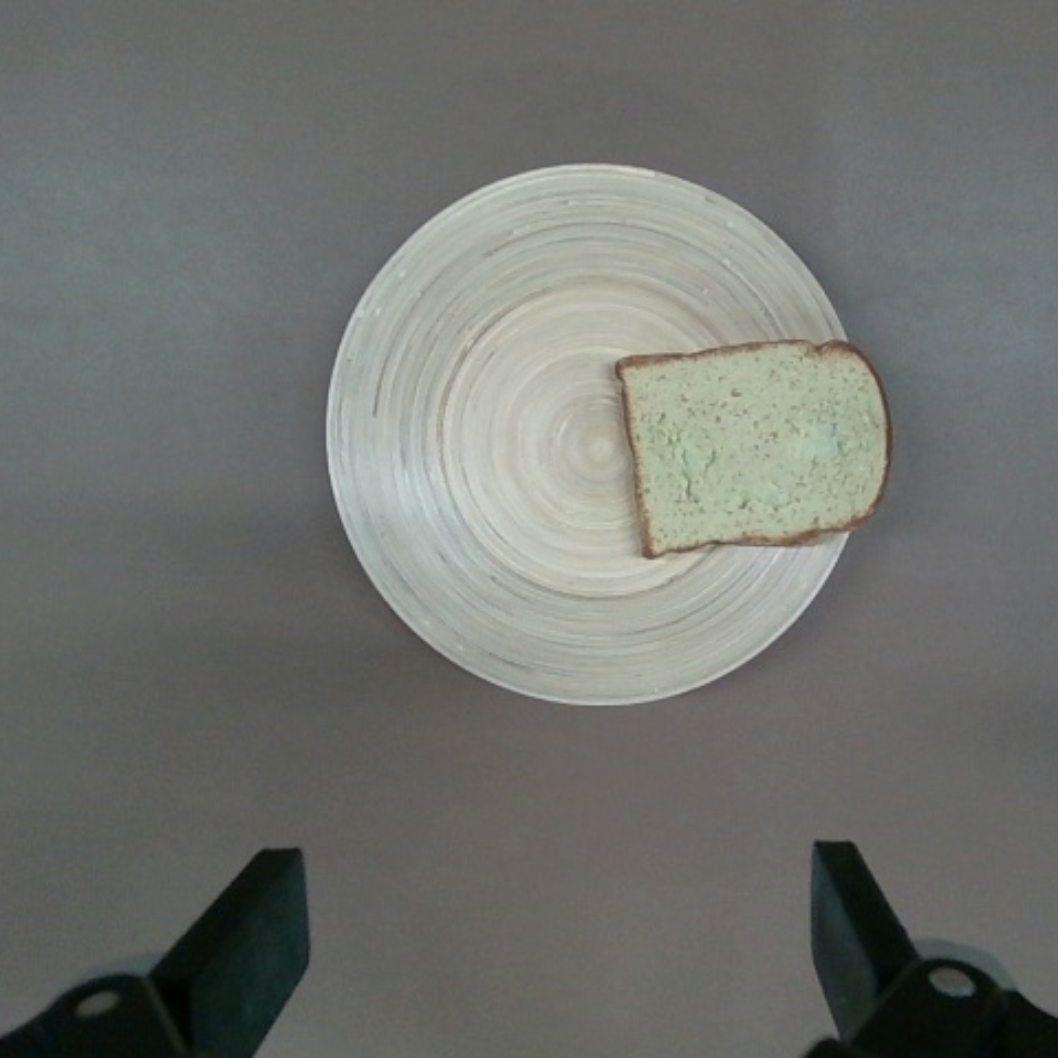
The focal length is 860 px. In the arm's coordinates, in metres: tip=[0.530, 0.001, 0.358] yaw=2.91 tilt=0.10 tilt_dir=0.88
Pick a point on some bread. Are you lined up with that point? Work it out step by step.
Bread: pixel (759, 441)
Spot straight below the gripper: (627, 535)
Offset right in the image ≈ 0.076 m
Offset up in the image ≈ 0.058 m
Image right, in the arm's axes = (cos(yaw), sin(yaw)) = (cos(2.91), sin(2.91)) = (-0.973, 0.230)
Image up, in the arm's axes = (-sin(yaw), cos(yaw)) = (-0.230, -0.973)
Move = offset right × image right + offset up × image up = 0.076 × (-0.973, 0.230) + 0.058 × (-0.230, -0.973) = (-0.087, -0.039) m
Goal = tip + move = (0.530, 0.001) + (-0.087, -0.039) = (0.443, -0.038) m
Distance to move = √((-0.087)² + (-0.039)²) = 0.095 m
Lined up (within 0.02 m)? 0.095 ≥ 0.02, so no
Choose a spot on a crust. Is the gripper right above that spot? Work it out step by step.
Crust: pixel (834, 347)
Spot straight below the gripper: (627, 535)
Offset right in the image ≈ 0.113 m
Offset up in the image ≈ 0.108 m
Image right, in the arm's axes = (cos(yaw), sin(yaw)) = (cos(2.91), sin(2.91)) = (-0.973, 0.230)
Image up, in the arm's axes = (-sin(yaw), cos(yaw)) = (-0.230, -0.973)
Move = offset right × image right + offset up × image up = 0.113 × (-0.973, 0.230) + 0.108 × (-0.230, -0.973) = (-0.135, -0.079) m
Goal = tip + move = (0.530, 0.001) + (-0.135, -0.079) = (0.395, -0.078) m
Distance to move = √((-0.135)² + (-0.079)²) = 0.156 m
Lined up (within 0.02 m)? 0.156 ≥ 0.02, so no
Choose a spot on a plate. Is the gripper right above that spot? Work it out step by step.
Plate: pixel (474, 430)
Spot straight below the gripper: (627, 535)
Offset right in the image ≈ -0.089 m
Offset up in the image ≈ 0.065 m
Image right, in the arm's axes = (cos(yaw), sin(yaw)) = (cos(2.91), sin(2.91)) = (-0.973, 0.230)
Image up, in the arm's axes = (-sin(yaw), cos(yaw)) = (-0.230, -0.973)
Move = offset right × image right + offset up × image up = -0.089 × (-0.973, 0.230) + 0.065 × (-0.230, -0.973) = (0.072, -0.084) m
Goal = tip + move = (0.530, 0.001) + (0.072, -0.084) = (0.602, -0.083) m
Distance to move = √(0.072² + (-0.084)²) = 0.111 m
Lined up (within 0.02 m)? 0.111 ≥ 0.02, so no
